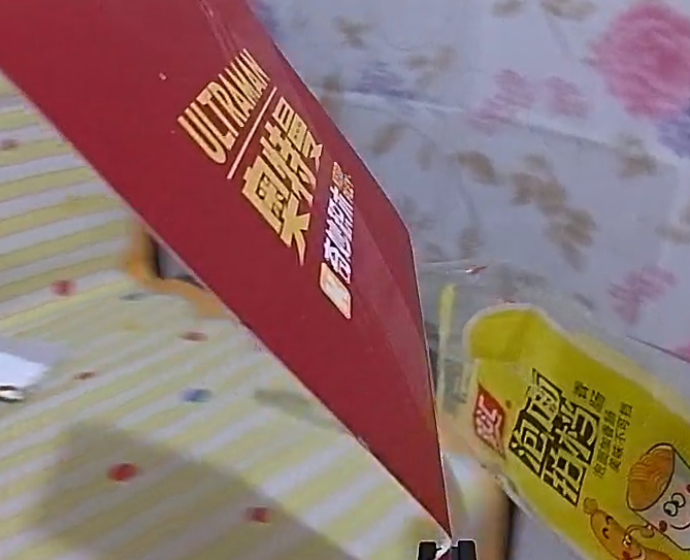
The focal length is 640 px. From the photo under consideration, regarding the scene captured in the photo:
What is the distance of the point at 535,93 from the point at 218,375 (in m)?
0.400

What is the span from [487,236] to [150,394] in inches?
15.81

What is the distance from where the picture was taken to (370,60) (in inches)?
26.10

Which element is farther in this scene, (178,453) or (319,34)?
(319,34)

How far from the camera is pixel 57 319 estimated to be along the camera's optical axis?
1.562 feet

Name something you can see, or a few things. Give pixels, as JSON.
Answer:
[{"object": "flat red cardboard sheet", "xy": [272, 200]}]

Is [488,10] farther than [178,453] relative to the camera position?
Yes

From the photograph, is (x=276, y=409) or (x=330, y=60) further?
(x=330, y=60)

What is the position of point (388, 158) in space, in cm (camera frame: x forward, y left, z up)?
(68.8, -4.4, 13.4)

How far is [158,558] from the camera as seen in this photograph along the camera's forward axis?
0.248m

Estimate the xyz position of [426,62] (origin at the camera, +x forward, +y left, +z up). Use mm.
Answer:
(630, -77, 228)

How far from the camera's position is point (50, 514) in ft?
0.882

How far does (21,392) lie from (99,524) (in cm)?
14.7

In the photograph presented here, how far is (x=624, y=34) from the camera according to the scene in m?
0.515

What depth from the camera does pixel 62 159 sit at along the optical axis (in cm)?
47.6

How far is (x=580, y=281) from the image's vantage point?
608 millimetres

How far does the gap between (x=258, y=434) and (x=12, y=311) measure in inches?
10.73

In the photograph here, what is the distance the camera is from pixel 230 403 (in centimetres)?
36.3
